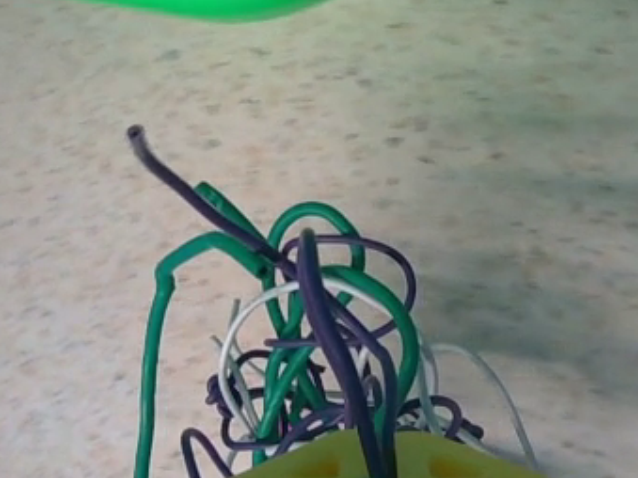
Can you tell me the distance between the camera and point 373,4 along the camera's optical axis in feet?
0.71

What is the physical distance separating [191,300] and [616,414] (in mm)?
144

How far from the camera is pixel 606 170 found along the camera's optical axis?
18.0 centimetres

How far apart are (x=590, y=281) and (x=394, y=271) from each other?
0.06m

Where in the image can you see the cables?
(302, 339)

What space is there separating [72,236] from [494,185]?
0.17 m

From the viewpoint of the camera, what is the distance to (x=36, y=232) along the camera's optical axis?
1.004 feet

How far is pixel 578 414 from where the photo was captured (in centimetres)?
18.5

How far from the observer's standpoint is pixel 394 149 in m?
0.21

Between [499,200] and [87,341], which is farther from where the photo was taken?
[87,341]

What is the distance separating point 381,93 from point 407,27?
0.02 m

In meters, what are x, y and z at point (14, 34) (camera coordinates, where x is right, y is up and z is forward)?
(-0.128, 0.086, 0.315)

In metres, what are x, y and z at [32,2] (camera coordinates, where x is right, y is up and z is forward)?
(-0.118, 0.098, 0.308)

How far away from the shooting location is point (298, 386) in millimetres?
163

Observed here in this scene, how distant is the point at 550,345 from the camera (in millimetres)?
189

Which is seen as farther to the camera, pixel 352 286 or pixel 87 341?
pixel 87 341

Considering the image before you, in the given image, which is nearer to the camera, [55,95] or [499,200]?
[499,200]

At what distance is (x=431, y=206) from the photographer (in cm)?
20.8
